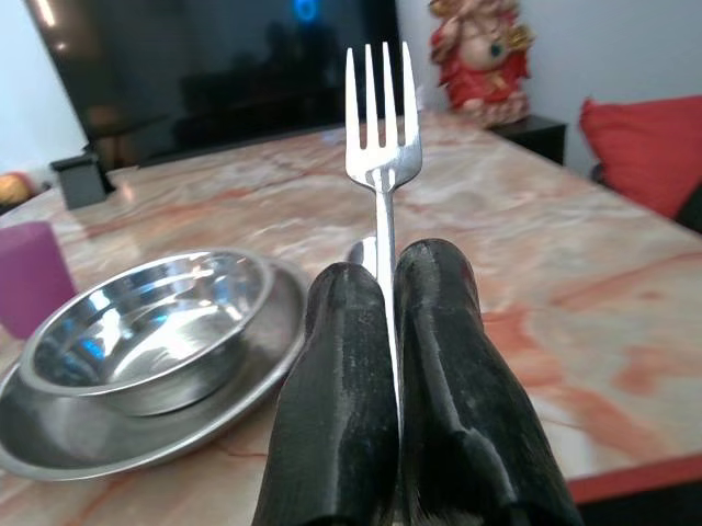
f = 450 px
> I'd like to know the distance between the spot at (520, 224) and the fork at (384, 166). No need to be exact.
32 cm
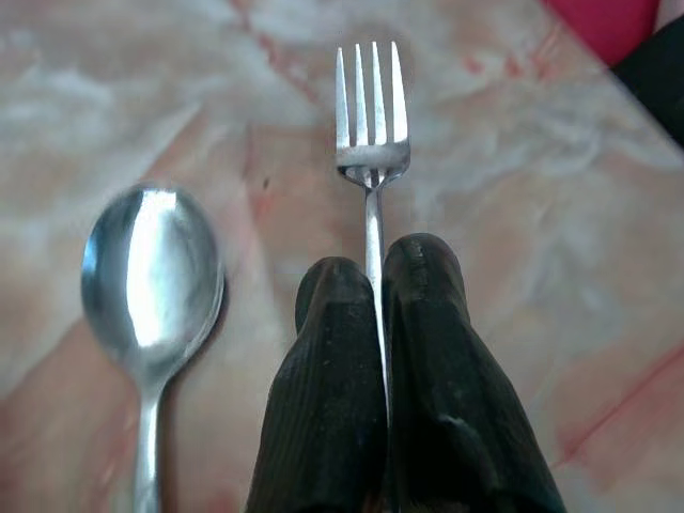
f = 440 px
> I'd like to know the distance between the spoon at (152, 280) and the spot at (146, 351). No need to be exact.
2 cm
